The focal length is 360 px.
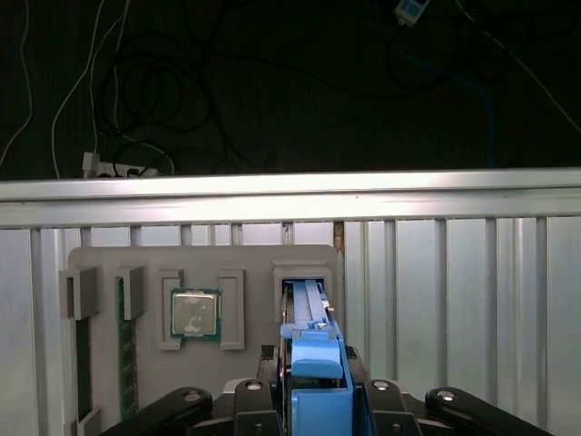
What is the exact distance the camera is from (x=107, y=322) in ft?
0.902

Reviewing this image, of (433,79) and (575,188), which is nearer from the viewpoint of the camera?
(575,188)

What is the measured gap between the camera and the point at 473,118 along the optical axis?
1.114 metres

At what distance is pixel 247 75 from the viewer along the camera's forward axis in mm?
1105

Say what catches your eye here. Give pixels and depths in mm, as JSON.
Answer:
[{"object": "processor chip", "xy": [195, 316], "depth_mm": 263}, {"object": "disk", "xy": [313, 338], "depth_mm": 129}, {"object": "grey tray", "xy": [245, 258], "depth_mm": 274}]

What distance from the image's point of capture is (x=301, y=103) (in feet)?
3.633

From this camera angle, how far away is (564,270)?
0.281 metres

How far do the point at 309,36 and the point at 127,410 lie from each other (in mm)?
1115

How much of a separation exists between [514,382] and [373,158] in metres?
0.896

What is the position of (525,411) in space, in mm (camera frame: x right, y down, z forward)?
(188, 151, 284)

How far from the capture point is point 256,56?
1103mm

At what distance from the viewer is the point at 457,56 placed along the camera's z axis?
1.105 metres

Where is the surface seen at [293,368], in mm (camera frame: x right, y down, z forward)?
(1, 48, 118)

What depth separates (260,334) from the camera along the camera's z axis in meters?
0.273

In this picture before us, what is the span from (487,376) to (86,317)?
31.7 cm

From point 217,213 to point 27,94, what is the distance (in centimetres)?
120.9

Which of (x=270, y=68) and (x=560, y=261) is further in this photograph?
(x=270, y=68)
